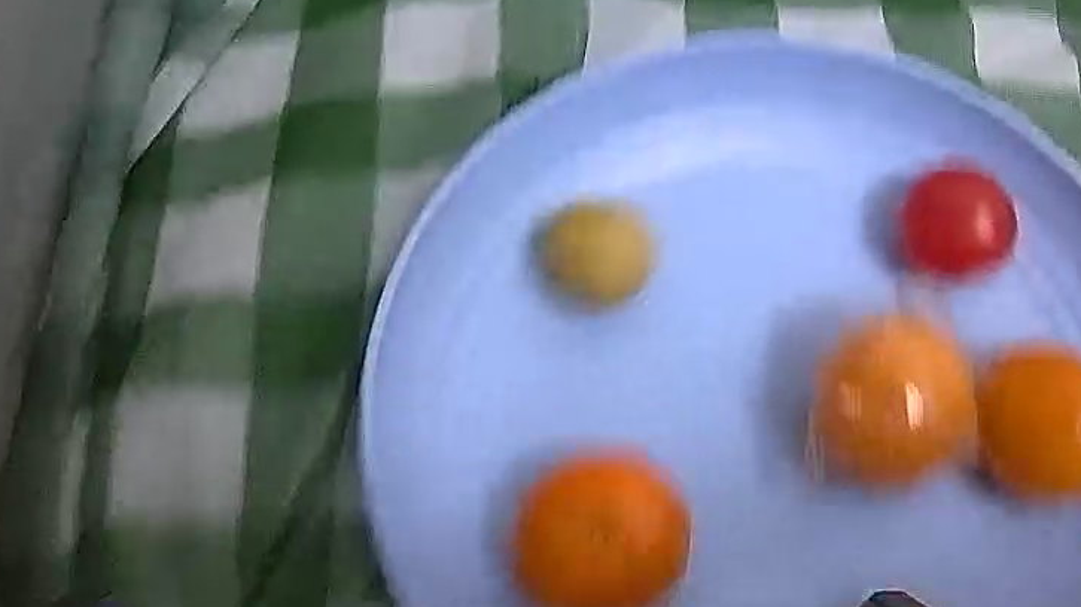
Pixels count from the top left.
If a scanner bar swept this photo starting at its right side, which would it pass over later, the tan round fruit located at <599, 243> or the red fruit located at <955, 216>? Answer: the tan round fruit
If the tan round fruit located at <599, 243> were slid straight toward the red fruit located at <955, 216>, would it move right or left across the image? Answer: right
